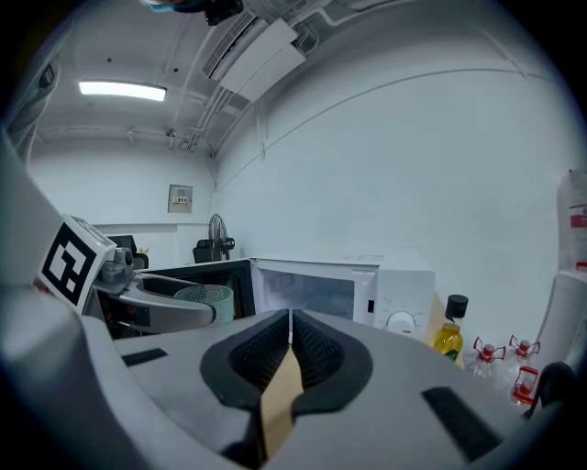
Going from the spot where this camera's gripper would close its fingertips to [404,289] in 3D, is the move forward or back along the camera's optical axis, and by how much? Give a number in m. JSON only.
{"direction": "forward", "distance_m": 0.043}

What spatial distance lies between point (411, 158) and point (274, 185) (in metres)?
1.14

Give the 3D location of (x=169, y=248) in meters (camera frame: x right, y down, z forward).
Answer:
(-2.199, 0.169, 1.969)

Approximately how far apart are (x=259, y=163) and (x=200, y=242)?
1764 millimetres

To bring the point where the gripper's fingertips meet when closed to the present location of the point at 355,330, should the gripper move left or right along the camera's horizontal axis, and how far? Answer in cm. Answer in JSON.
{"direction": "right", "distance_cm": 4.3}

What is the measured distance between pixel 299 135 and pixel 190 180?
232.1cm

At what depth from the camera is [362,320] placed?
213mm

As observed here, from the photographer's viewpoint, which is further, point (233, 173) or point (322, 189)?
point (233, 173)

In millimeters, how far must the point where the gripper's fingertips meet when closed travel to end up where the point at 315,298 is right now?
476

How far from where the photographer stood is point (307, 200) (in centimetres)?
107.6

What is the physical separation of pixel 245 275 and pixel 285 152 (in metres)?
1.27

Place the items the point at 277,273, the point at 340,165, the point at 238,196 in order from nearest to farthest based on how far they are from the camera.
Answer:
the point at 277,273 → the point at 340,165 → the point at 238,196

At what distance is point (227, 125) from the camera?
1.90m

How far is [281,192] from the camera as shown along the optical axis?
4.174 ft

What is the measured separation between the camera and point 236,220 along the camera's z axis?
1.88 metres

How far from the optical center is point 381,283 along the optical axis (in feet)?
0.56

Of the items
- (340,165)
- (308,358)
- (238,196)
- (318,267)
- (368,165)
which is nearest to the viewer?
(308,358)

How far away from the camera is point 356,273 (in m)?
0.22

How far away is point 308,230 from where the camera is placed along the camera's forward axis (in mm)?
1078

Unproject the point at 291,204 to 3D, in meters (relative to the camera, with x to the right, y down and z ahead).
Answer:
(-0.019, -0.302, 1.191)

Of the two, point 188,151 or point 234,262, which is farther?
point 188,151

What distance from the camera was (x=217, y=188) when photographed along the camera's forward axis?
234.6cm

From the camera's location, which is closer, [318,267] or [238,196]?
[318,267]

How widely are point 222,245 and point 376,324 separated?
1.66 m

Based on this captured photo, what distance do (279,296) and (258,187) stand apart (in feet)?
4.40

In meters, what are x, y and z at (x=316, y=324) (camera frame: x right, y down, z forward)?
(0.015, 0.053, 0.078)

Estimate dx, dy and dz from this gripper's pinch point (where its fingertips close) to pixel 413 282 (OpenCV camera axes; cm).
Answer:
(16.3, 0.4, 3.6)
